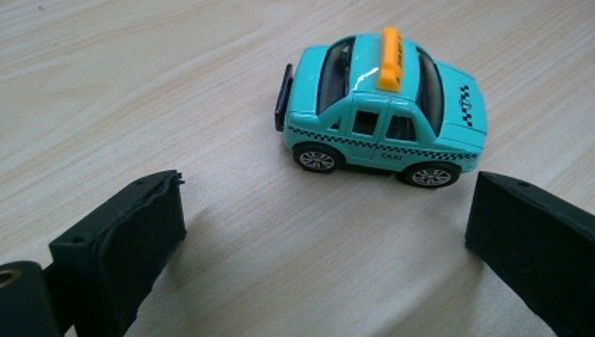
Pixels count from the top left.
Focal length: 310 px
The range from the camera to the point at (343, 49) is 0.10 metres.
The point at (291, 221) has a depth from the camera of 0.10 metres.
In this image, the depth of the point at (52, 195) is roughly 0.11 metres.
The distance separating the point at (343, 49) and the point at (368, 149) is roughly 0.03 metres.
